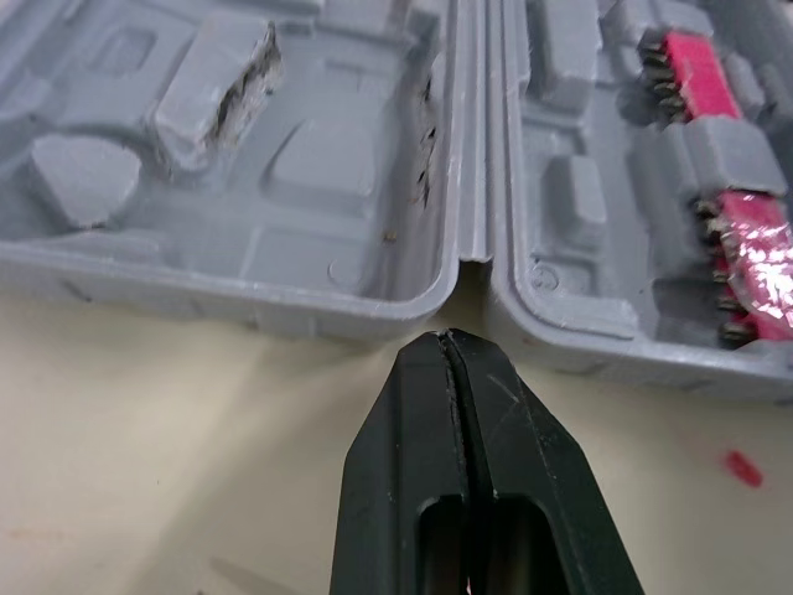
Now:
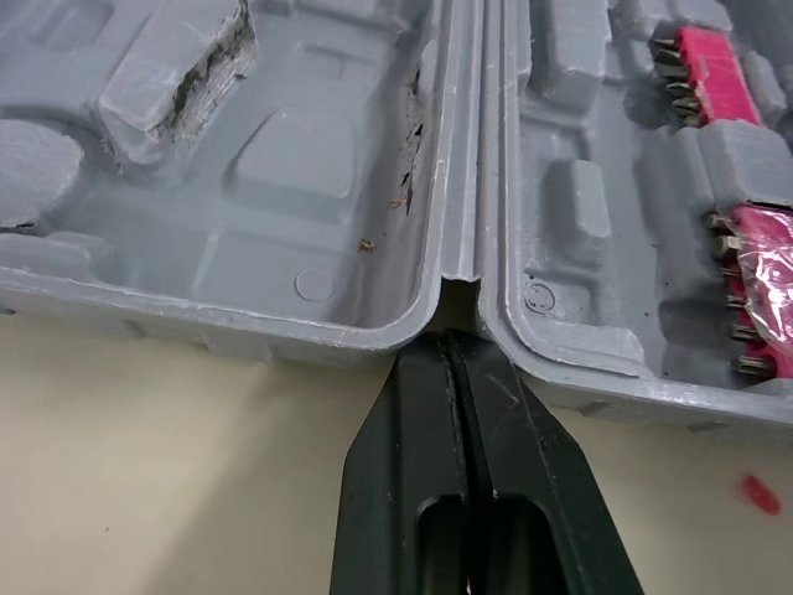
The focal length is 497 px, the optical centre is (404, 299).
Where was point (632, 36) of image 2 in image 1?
[622, 43]
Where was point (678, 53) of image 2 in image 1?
[664, 57]
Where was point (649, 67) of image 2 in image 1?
[638, 71]
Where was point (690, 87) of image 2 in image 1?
[676, 87]
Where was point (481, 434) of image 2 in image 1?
on the gripper
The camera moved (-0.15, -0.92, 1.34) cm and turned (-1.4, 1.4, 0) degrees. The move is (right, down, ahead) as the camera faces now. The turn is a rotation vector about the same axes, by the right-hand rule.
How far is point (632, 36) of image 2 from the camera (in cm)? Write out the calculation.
In image 1: (622, 43)
Lens distortion: small
With the camera's turn undone = (622, 43) rotated by (1.4, -1.4, 0) degrees = (610, 30)
Shift in x = 610 − 632 = -22 px
Pixels from centre = 610 − 404 = 206 px
Depth = (focal length × move right − pixels from centre × move ahead) ÷ shift = (497 × (-0.15) − 206 × 1.34) ÷ (-22) = (-74.55 − 276.04) ÷ (-22) = -350.59 ÷ (-22) = 15.9 cm
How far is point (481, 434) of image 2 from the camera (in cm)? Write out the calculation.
In image 1: it moves with the camera, so can't triangulate
Depth by eye ≈ 6.3 cm
